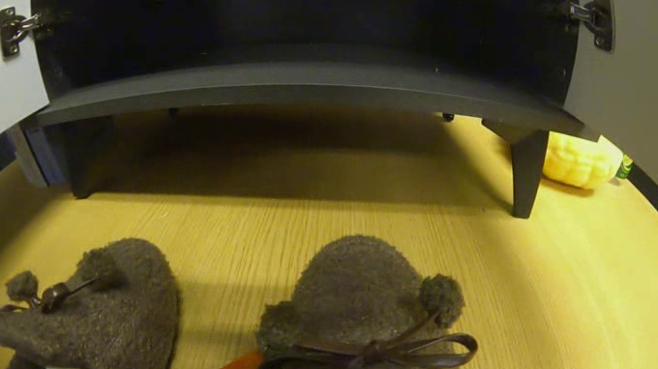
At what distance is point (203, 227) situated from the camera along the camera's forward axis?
0.24 m

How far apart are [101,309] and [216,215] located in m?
0.15

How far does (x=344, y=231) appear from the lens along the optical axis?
0.24 metres

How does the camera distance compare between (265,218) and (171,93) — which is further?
(265,218)

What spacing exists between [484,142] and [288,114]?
0.951 feet

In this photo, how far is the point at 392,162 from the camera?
0.34 meters

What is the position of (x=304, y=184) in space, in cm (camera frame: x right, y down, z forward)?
(-2.4, -0.1, 29.6)

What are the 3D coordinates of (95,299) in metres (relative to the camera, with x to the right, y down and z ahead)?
(-0.111, 0.060, 0.106)

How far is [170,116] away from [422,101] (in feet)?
1.34

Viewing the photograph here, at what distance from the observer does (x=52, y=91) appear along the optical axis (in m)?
0.20

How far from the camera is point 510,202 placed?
29.0cm

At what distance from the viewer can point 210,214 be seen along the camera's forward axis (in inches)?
9.93

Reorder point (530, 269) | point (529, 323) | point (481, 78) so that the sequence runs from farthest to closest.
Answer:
point (481, 78)
point (530, 269)
point (529, 323)

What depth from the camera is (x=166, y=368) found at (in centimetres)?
13.1

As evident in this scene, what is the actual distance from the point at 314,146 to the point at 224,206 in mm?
144

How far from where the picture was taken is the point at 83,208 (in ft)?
0.82

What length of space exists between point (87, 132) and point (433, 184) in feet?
1.29

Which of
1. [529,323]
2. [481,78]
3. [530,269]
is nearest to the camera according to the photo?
[529,323]

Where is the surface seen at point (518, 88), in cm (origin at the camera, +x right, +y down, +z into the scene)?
(17.9, -10.6, 23.8)

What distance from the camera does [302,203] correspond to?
0.889 ft

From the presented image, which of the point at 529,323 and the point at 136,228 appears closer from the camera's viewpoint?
the point at 529,323

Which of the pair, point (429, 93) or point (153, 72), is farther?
point (153, 72)

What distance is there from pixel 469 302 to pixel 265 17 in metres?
0.45
